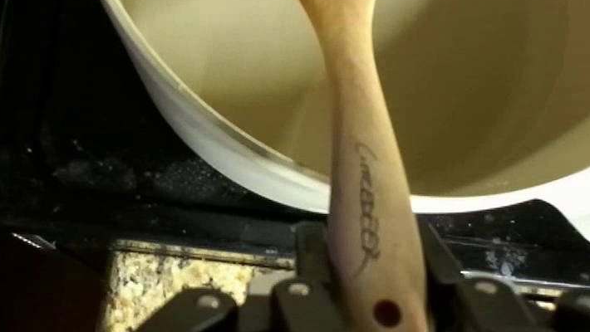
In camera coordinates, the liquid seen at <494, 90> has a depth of 322 millimetres.
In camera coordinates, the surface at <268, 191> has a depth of 251 millimetres.
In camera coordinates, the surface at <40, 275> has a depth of 1070 millimetres.
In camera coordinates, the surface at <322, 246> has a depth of 149 millimetres.
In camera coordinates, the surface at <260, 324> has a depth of 120 millimetres.
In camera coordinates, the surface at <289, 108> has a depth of 296 millimetres.
